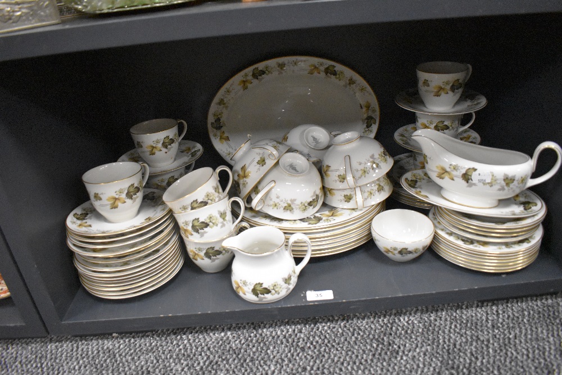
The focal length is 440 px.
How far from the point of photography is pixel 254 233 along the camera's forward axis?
3.01 ft

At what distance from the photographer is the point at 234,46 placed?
1.09 m

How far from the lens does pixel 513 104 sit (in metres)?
1.02

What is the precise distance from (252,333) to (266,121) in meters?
0.54

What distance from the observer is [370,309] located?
894mm

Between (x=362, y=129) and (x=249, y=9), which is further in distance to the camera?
(x=362, y=129)

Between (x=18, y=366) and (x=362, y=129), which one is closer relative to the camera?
(x=18, y=366)

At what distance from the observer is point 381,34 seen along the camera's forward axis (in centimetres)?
109

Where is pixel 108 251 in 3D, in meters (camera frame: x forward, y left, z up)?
(0.89, 0.35, -0.13)

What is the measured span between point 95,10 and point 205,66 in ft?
1.44

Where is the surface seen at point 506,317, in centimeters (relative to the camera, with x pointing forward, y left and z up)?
(88, -46, -26)

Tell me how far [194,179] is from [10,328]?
49cm

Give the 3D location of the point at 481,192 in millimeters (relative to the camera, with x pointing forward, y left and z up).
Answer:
(865, -396, -10)

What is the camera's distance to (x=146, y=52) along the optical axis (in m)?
1.09

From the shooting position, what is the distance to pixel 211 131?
3.80 feet

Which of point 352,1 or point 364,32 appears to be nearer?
point 352,1

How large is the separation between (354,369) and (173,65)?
2.70 feet

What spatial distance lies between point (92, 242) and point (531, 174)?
0.95 meters

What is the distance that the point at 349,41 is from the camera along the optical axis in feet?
3.60

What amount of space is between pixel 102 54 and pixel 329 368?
2.95 feet

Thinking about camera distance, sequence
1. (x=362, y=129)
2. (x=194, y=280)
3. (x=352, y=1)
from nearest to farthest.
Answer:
(x=352, y=1), (x=194, y=280), (x=362, y=129)

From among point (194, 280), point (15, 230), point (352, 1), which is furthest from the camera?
point (194, 280)

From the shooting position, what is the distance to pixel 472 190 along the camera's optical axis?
0.87m
